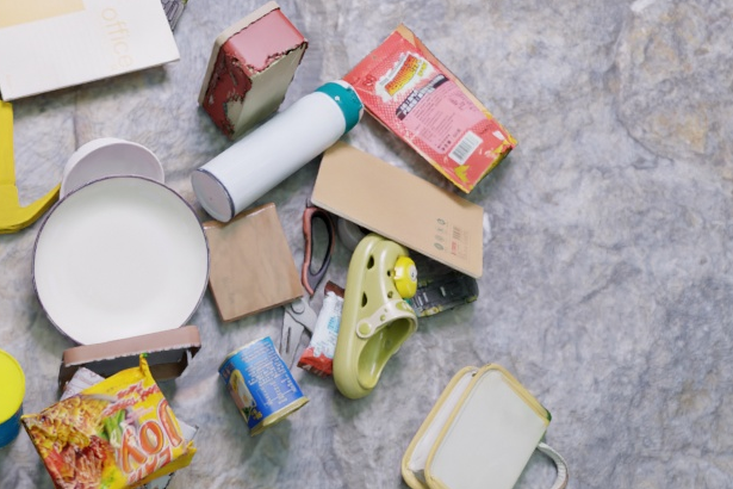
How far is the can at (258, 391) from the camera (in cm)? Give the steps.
Edges: (239, 348), (281, 419)
True size parallel to the image plane: about 8.7 cm
Size in the image = sqrt((281 - 239)^2 + (419 - 348)^2) = 82 px
Focal length: about 1090 px
Depth = focal length * true size / size in the image = 1090 * 8.7 / 82 = 115.6 cm
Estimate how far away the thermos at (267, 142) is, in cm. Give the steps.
Edges: (199, 204), (355, 92)
True size parallel to the image plane: about 21.8 cm
Size in the image = sqrt((355 - 199)^2 + (204 - 92)^2) = 192 px
Depth = focal length * true size / size in the image = 1090 * 21.8 / 192 = 123.8 cm
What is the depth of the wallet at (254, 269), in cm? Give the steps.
Edges: (238, 215), (269, 309)
True size parallel to the image plane: about 10.9 cm
Size in the image = sqrt((269 - 238)^2 + (309 - 215)^2) = 99 px
Depth = focal length * true size / size in the image = 1090 * 10.9 / 99 = 120.0 cm
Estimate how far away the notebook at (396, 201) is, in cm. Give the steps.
Edges: (318, 169), (482, 244)
True size parallel to the image plane: about 20.6 cm
Size in the image = sqrt((482 - 318)^2 + (244 - 169)^2) = 180 px
Depth = focal length * true size / size in the image = 1090 * 20.6 / 180 = 124.7 cm
